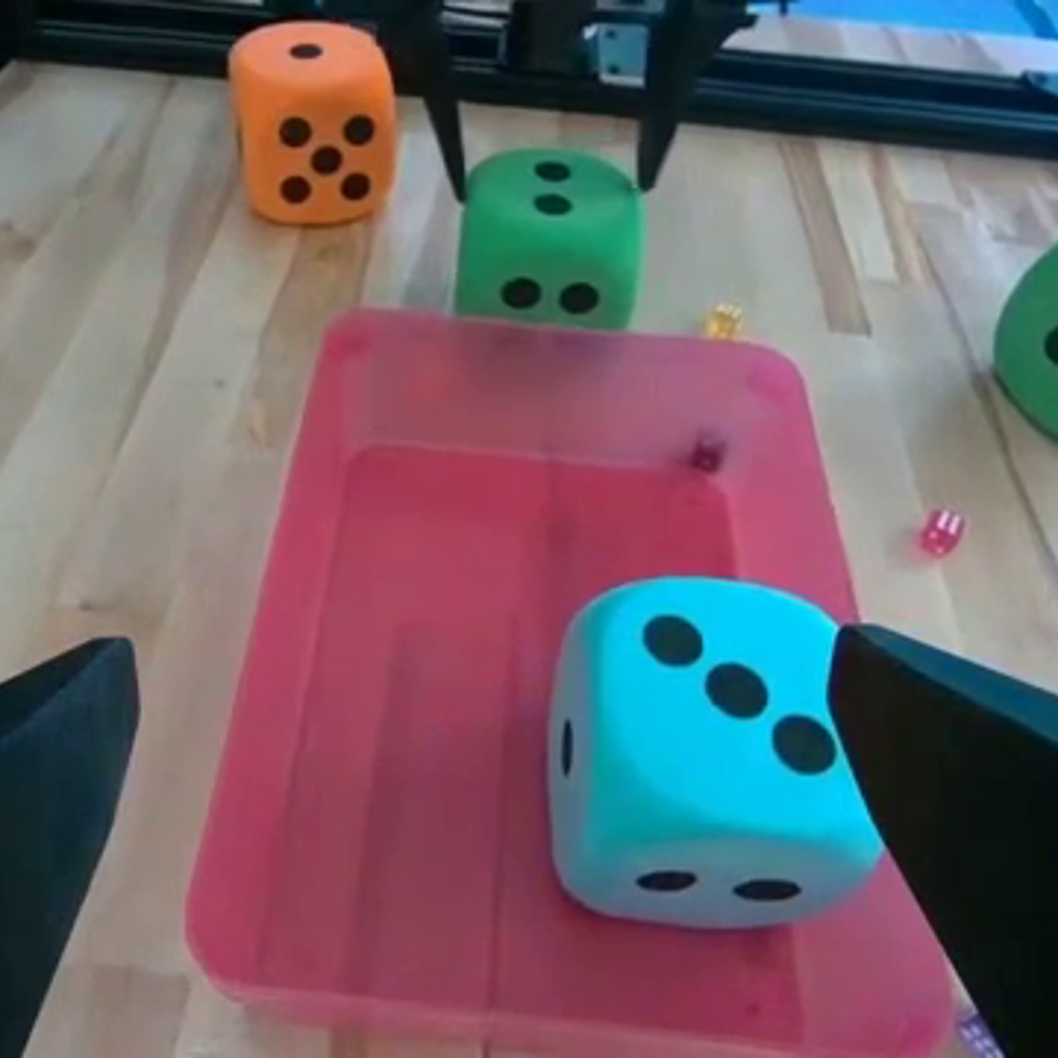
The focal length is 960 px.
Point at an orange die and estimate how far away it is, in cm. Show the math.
Location: (312, 83)
Endpoints: (238, 132), (395, 110)
Size in the image = √((395 − 238)² + (132 − 110)²) = 159 px
True size ≈ 8.2 cm
Depth = focal length × true size ÷ size in the image = 960 × 8.2 ÷ 159 = 49.5 cm
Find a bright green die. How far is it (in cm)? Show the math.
Location: (553, 204)
Endpoints: (461, 226), (642, 246)
Size in the image = √((642 − 461)² + (246 − 226)²) = 182 px
True size ≈ 7.8 cm
Depth = focal length × true size ÷ size in the image = 960 × 7.8 ÷ 182 = 41.1 cm
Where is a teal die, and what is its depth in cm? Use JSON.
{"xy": [709, 821], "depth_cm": 23.7}
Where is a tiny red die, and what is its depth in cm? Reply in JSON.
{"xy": [938, 539], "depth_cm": 39.5}
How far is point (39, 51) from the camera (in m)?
0.636
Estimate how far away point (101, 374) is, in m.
0.447
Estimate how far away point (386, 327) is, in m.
0.380
